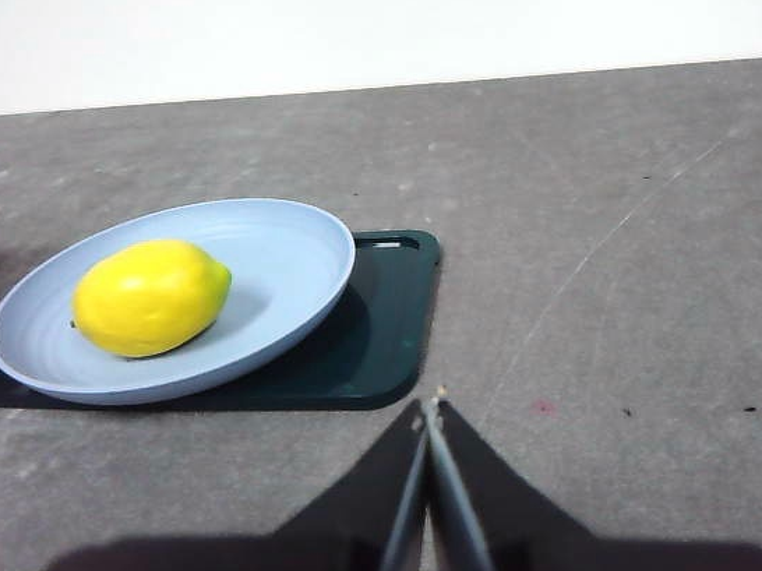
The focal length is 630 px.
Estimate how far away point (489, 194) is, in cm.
47.8
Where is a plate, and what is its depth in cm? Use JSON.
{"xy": [288, 253], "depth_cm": 40.2}
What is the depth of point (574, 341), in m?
0.33
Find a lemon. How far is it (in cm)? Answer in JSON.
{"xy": [145, 299], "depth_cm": 31.0}
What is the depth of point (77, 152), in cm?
64.4
